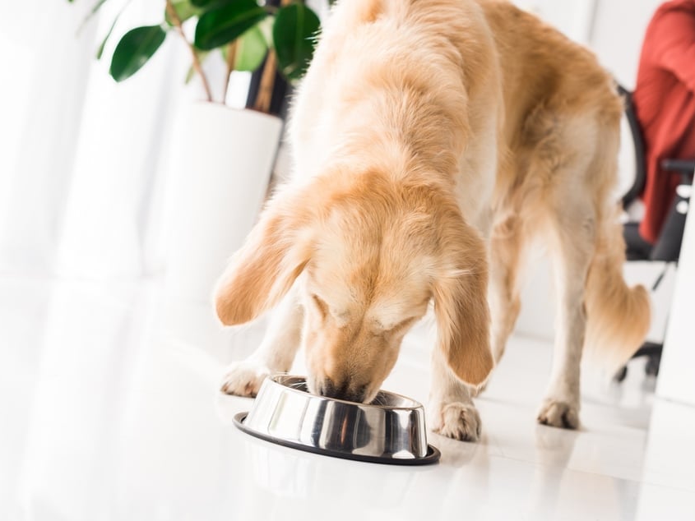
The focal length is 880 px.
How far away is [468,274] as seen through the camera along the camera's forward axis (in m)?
1.72

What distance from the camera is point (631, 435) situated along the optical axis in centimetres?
268

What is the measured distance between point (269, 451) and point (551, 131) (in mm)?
1667

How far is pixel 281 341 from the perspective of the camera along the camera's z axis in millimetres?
2328

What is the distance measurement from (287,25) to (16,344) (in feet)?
7.05

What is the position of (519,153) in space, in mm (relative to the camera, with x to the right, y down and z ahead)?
(568, -355, 2922)

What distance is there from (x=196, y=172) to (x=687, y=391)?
2358 millimetres

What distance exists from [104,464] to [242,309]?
1.36 feet

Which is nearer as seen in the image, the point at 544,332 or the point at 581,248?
the point at 581,248

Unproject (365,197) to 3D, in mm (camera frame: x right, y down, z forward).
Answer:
(34, -120, 1683)

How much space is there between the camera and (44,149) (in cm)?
371

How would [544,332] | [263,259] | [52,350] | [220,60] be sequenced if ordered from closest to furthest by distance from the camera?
[263,259]
[52,350]
[220,60]
[544,332]

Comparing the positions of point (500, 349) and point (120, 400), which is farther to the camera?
point (500, 349)

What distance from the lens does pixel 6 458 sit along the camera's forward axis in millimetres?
1339

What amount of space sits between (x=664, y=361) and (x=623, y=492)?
6.63 feet

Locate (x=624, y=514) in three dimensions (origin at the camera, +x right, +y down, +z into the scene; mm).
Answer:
(527, 483, 1681)

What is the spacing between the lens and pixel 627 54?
6291 millimetres

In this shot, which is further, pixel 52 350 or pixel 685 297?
pixel 685 297

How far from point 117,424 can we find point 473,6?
149 cm

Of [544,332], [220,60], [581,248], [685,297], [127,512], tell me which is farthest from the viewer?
[544,332]

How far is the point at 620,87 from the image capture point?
404cm

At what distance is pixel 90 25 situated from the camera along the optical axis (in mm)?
3851

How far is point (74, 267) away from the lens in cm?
405
